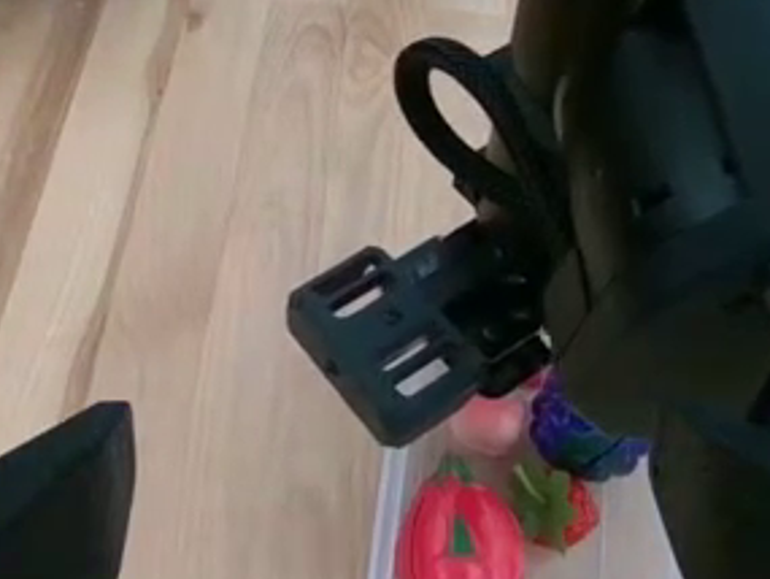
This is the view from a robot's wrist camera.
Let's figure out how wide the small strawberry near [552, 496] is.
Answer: roughly 0.036 m
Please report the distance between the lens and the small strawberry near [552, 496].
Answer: Looks like 0.341 m.
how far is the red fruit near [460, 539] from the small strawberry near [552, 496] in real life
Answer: It comes to 0.049 m.
